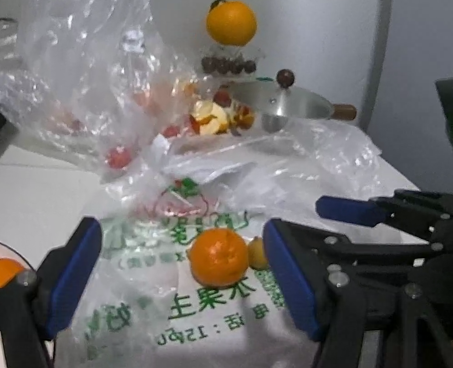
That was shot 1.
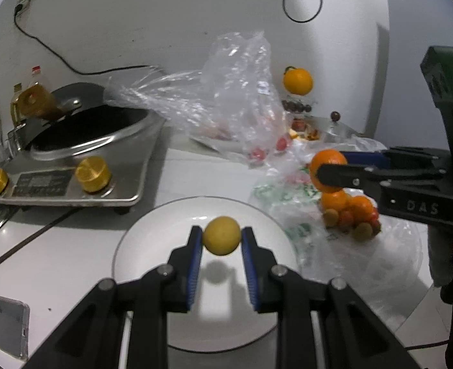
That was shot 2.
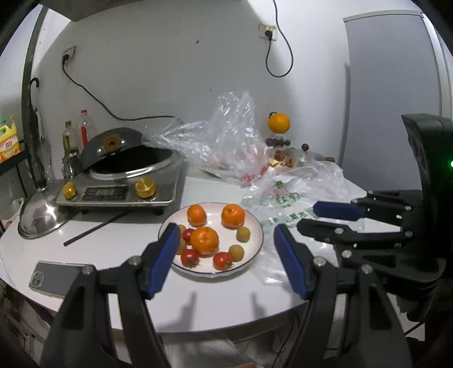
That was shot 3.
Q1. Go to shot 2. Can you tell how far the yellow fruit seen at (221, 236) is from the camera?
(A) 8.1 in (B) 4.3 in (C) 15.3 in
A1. B

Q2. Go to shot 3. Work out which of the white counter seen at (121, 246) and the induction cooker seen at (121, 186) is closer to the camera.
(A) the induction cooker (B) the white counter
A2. B

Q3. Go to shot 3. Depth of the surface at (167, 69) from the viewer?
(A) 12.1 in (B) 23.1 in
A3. B

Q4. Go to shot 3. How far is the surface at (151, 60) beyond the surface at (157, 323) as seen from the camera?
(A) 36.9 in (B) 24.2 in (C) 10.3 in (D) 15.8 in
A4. D

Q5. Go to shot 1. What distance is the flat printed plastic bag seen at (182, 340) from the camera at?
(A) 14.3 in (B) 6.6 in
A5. B

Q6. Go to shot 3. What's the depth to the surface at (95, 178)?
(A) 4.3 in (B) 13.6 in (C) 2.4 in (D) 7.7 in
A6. B

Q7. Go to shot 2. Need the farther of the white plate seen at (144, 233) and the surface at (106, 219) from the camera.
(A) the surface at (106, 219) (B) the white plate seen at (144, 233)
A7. A

